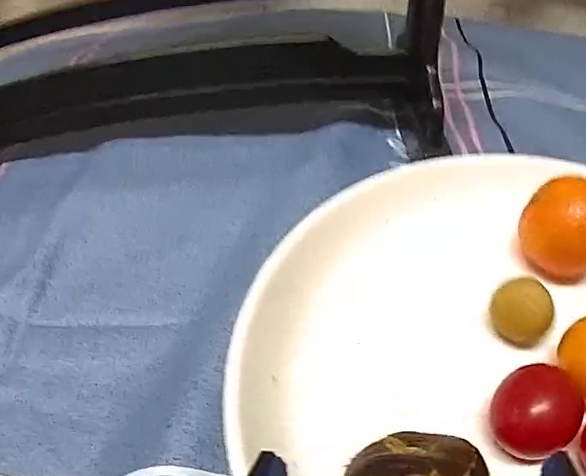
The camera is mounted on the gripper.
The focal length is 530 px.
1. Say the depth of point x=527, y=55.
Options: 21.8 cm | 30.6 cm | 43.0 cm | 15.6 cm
43.0 cm
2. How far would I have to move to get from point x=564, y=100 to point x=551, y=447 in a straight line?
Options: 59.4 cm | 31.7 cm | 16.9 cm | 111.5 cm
31.7 cm
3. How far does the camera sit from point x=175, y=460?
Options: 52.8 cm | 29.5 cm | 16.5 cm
16.5 cm
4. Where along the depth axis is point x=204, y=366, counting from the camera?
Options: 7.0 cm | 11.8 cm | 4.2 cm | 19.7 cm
19.7 cm
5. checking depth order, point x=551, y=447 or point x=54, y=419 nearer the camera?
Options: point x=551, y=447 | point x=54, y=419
point x=551, y=447
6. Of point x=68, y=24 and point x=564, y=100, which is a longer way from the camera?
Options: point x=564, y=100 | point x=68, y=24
point x=564, y=100
